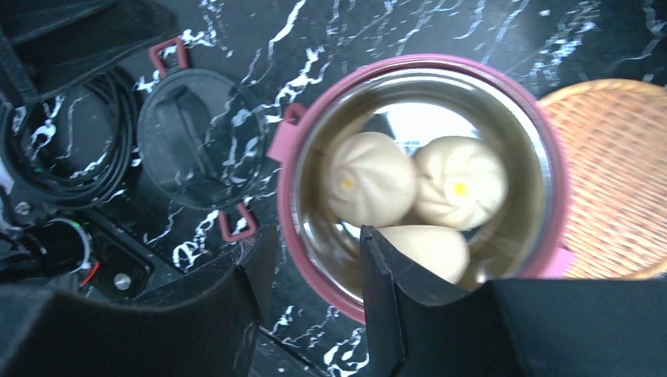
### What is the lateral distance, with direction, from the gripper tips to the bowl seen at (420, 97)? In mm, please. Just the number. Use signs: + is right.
55

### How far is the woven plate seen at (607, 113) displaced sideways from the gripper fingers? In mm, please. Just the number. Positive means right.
237

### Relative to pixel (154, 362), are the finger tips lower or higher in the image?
higher

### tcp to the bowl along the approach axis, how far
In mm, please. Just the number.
74

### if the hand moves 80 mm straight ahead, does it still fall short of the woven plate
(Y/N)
Y

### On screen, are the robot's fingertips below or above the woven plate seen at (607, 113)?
below

